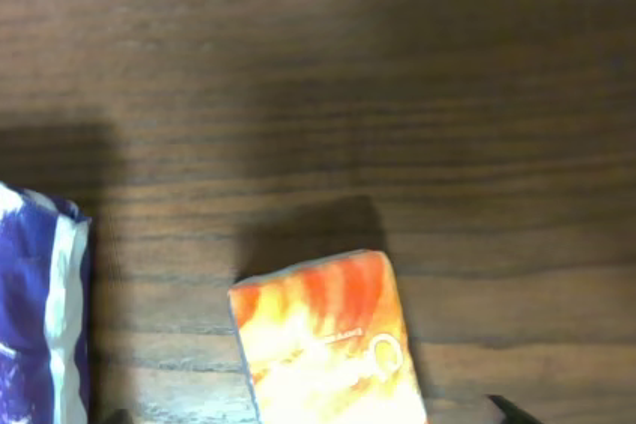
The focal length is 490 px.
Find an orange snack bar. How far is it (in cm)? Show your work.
Location: (322, 333)
Opposite edges: (255, 397), (411, 358)
Size in the image = √((411 − 255)² + (397 − 358)²) = 161 px
True size ≈ 4.7 cm
Distance = focal length × true size / size in the image = 490 × 4.7 / 161 = 14.3 cm
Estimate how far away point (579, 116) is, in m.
0.175
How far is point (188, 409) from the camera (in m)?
0.179
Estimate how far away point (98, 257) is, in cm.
17.8
